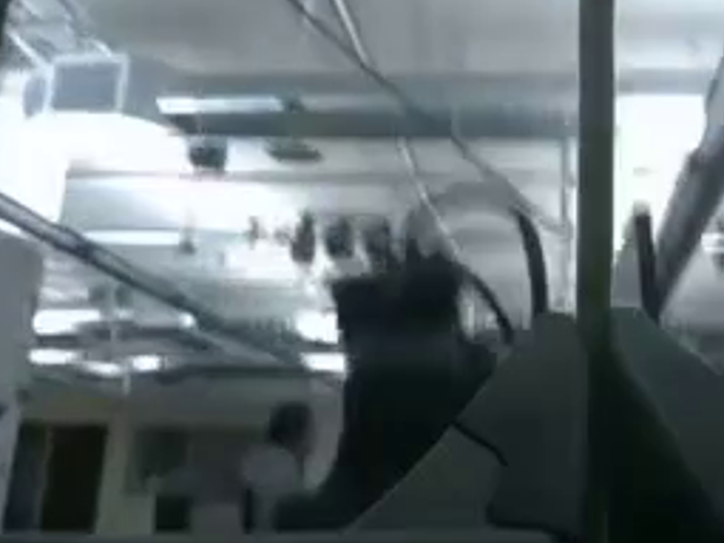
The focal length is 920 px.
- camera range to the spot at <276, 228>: 505.3 cm
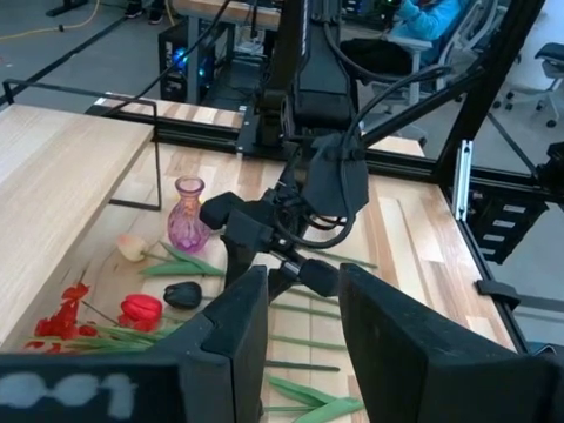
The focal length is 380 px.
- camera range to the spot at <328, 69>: 42.1 cm
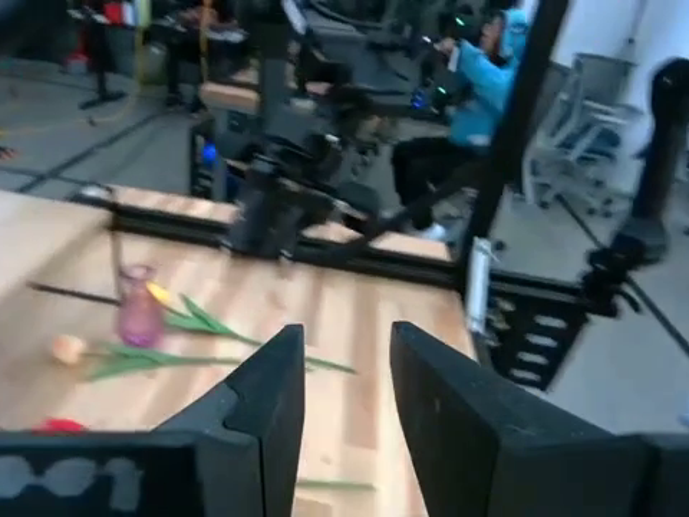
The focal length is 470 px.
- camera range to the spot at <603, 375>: 211.7 cm
